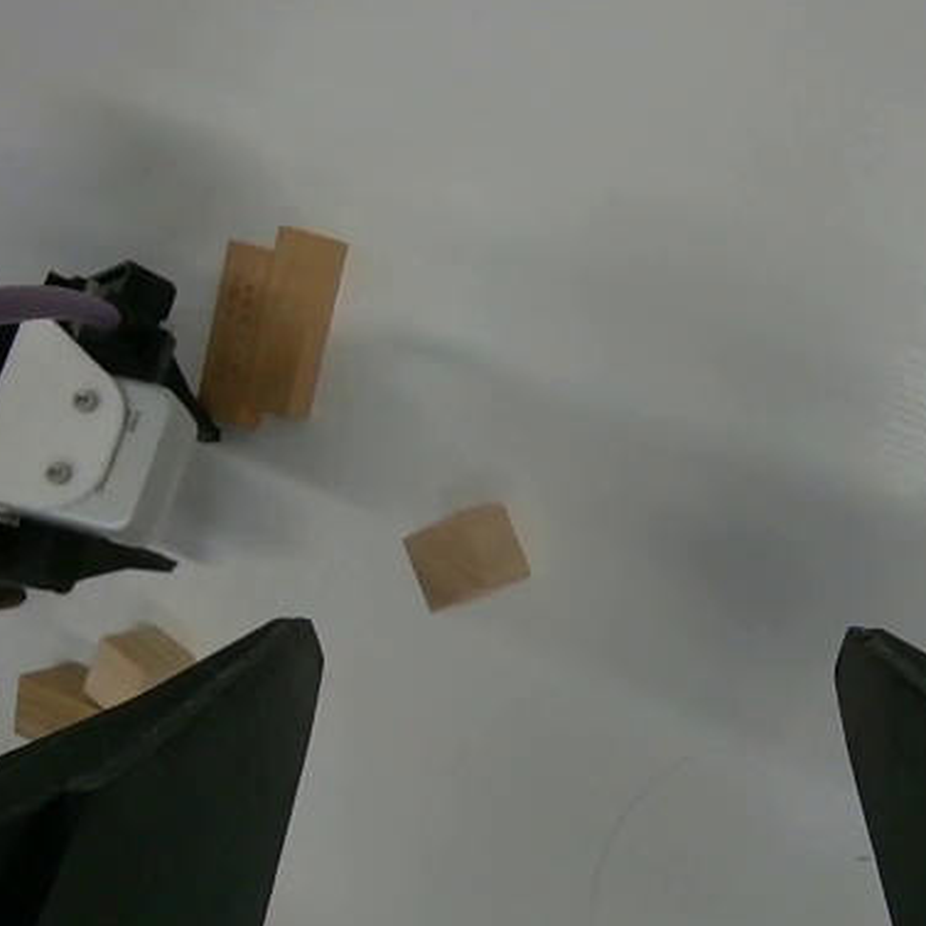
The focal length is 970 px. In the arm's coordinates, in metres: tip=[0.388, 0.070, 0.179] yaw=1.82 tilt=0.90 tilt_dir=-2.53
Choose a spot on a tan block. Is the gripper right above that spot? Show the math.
Tan block: at (467, 556)
Where the gripper would land: (806, 561)
Offset right in the image ≈ -0.114 m
Offset up in the image ≈ 0.000 m
Image right, in the arm's axes = (cos(yaw), sin(yaw)) = (cos(1.82), sin(1.82)) = (-0.247, 0.969)
Image up, in the arm's axes = (-sin(yaw), cos(yaw)) = (-0.969, -0.247)
Move = offset right × image right + offset up × image up = -0.114 × (-0.247, 0.969) + 0.000 × (-0.969, -0.247) = (0.028, -0.110) m
New position = tip + move = (0.388, 0.070) + (0.028, -0.110) = (0.416, -0.040) m
Length of the move = √(0.028² + (-0.110)²) = 0.114 m
Lined up (within 0.02 m)? 0.114 ≥ 0.02, so no
